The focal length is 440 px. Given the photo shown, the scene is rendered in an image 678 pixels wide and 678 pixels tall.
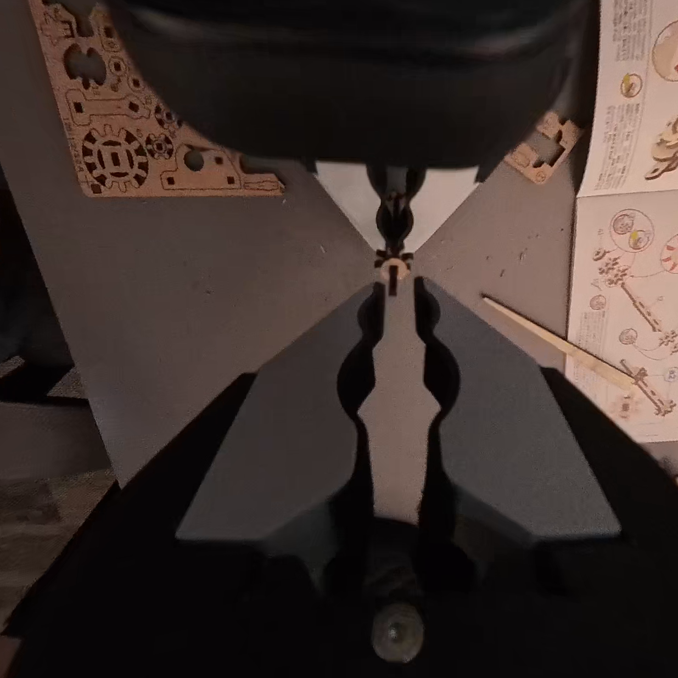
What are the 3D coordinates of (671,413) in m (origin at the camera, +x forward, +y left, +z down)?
(0.241, -0.202, 0.045)

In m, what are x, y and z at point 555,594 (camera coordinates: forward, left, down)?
(0.057, -0.030, 0.035)

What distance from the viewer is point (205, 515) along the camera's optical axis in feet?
0.235

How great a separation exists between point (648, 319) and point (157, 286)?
0.270 meters

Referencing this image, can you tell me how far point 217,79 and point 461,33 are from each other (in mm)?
26

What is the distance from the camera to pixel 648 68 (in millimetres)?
161

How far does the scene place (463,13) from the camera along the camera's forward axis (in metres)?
0.040

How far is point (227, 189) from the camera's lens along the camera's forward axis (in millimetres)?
228

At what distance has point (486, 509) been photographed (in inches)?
2.58

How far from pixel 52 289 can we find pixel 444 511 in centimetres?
26.9

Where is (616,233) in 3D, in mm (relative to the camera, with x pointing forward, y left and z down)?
(202, -141, -53)

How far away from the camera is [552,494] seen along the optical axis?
0.216 feet

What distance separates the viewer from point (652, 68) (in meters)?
0.161

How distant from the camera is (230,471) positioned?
0.078 metres

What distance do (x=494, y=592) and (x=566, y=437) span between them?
32 mm

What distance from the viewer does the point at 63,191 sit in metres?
0.245
